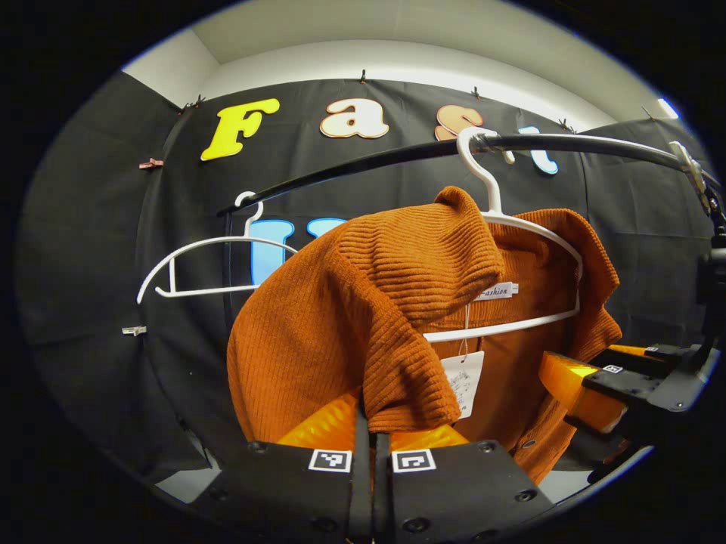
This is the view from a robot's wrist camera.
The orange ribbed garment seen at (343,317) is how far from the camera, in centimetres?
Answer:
12.8 centimetres
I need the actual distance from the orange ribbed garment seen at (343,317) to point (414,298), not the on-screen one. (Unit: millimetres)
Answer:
43 millimetres
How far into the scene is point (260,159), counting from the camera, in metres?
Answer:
0.687 metres
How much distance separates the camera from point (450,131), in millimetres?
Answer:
712 millimetres
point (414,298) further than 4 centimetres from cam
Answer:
yes
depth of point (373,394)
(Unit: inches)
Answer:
3.9 inches
